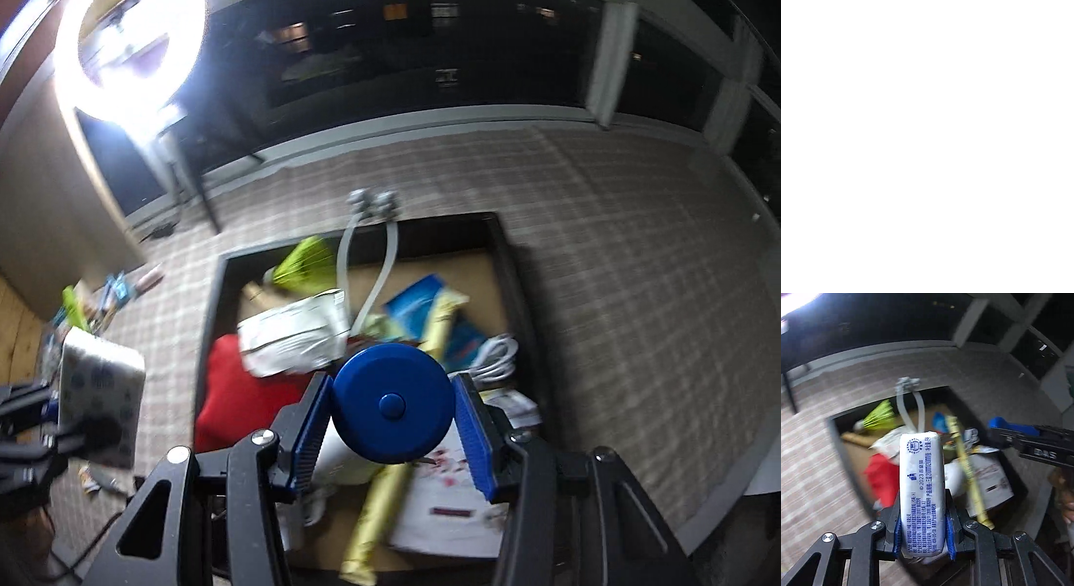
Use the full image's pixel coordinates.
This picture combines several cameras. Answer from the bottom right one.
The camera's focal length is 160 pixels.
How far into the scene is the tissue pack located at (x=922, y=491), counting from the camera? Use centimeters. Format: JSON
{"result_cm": 8.5}
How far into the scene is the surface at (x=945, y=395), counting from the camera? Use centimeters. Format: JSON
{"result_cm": 38.5}
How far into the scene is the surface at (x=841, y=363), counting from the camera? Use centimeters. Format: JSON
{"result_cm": 37.4}
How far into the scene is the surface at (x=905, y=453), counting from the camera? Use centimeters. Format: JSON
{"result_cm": 8.9}
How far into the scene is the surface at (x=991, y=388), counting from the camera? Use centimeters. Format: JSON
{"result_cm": 53.8}
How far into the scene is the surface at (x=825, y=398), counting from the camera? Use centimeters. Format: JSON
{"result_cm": 30.0}
